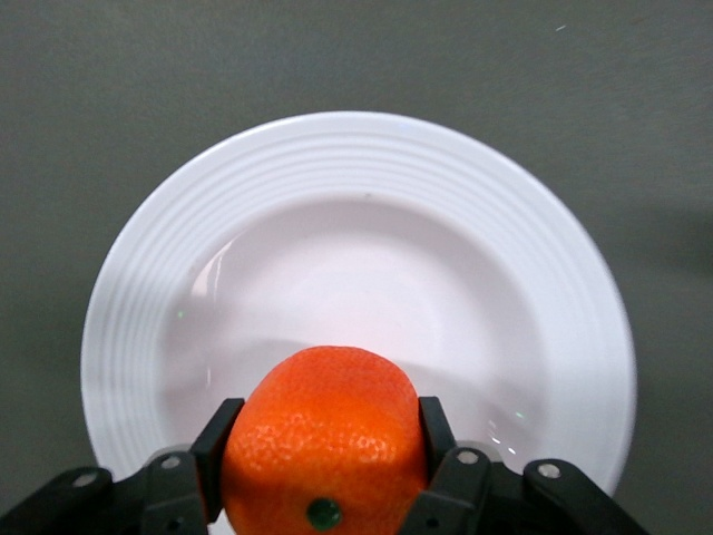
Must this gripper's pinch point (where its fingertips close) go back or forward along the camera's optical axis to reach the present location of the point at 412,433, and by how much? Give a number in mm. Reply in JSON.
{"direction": "back", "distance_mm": 43}

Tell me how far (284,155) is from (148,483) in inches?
4.54

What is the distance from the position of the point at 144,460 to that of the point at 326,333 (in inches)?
3.64

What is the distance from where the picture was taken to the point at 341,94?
191 millimetres

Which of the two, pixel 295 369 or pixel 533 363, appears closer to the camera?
pixel 295 369

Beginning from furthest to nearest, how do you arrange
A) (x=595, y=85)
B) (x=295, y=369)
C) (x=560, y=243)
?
(x=595, y=85)
(x=560, y=243)
(x=295, y=369)

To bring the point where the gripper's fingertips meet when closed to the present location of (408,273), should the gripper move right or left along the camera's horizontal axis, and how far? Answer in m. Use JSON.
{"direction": "right", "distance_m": 0.031}

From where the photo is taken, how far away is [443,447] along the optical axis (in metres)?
0.122

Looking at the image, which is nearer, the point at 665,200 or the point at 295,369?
the point at 295,369

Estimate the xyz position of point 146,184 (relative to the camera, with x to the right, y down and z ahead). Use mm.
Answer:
(-100, -41, 201)

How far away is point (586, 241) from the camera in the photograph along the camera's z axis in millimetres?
156

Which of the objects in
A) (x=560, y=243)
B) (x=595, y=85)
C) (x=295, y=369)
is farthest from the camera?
(x=595, y=85)

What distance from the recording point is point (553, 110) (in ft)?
0.607

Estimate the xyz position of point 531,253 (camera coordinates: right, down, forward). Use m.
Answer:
(0.065, -0.007, 0.162)

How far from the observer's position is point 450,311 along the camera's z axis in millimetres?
187

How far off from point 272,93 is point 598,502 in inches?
7.38

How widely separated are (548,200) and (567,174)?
0.042 metres

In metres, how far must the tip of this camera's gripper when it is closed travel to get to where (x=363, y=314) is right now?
0.053

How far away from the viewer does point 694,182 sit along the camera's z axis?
185 mm

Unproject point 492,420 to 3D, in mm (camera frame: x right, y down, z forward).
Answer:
(58, 64, 186)

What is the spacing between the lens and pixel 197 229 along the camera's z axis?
17.1 centimetres

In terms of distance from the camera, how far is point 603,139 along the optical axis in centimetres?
18.5

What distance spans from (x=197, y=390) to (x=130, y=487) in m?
0.079

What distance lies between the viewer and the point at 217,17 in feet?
0.622

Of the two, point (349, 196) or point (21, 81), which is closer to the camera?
point (349, 196)

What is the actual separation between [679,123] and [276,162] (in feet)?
0.557

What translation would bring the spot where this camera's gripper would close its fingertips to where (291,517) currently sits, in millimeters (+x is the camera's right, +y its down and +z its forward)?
(-7, 0, -55)
